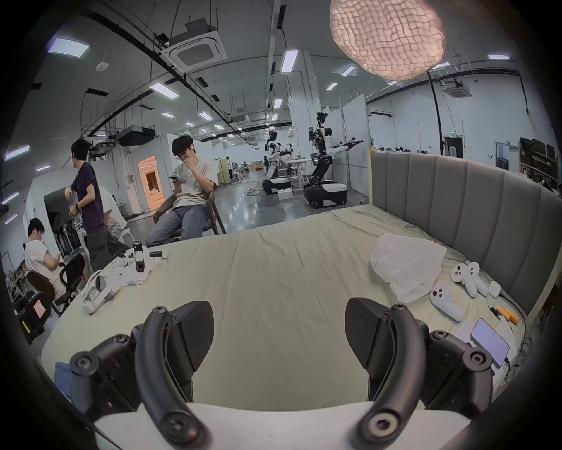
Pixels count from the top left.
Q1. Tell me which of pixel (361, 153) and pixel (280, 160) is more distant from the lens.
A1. pixel (280, 160)

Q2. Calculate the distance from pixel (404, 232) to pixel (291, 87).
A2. ~6.32 m

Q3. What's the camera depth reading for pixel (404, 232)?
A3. ~0.62 m

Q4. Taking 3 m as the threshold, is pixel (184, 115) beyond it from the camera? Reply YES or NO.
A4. YES

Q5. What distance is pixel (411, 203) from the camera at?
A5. ~0.64 m

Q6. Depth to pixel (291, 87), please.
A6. ~4.57 m

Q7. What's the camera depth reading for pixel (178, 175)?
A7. ~1.34 m

